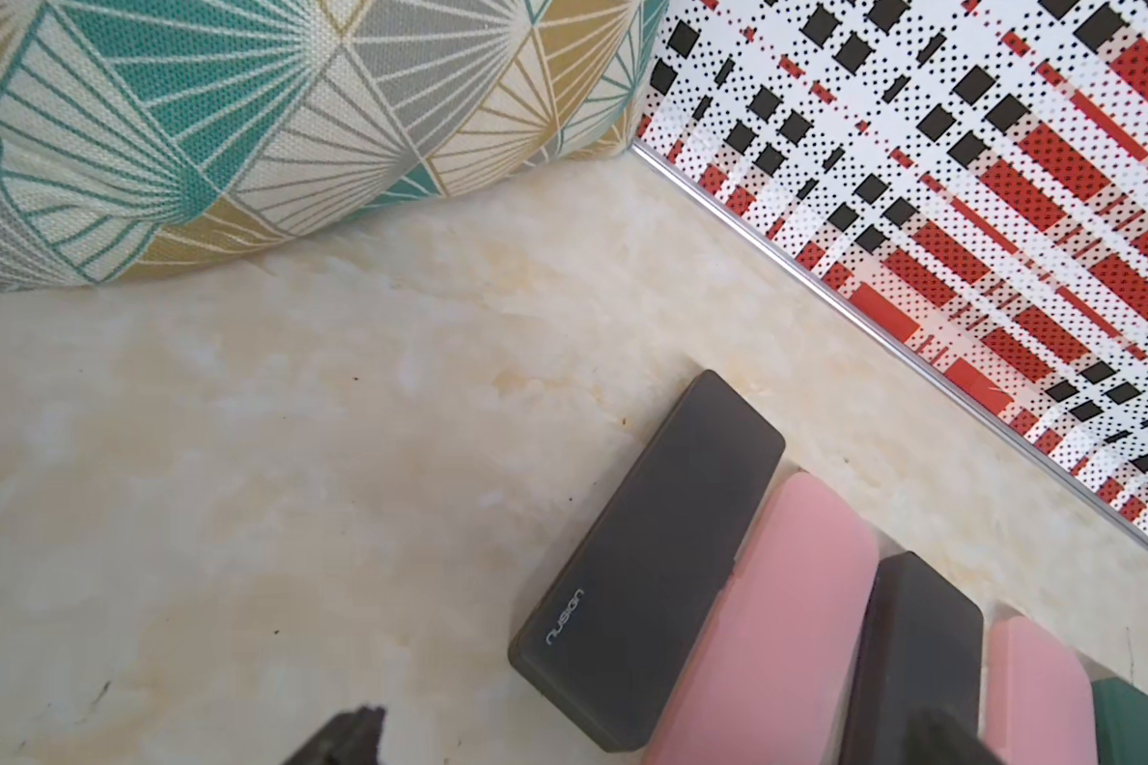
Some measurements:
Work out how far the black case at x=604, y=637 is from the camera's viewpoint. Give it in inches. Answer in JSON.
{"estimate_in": 11}
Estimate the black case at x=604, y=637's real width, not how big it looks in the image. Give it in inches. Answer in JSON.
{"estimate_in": 3}
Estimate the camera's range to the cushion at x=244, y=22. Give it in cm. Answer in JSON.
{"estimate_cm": 21}
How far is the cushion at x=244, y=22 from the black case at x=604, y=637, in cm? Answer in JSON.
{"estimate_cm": 25}
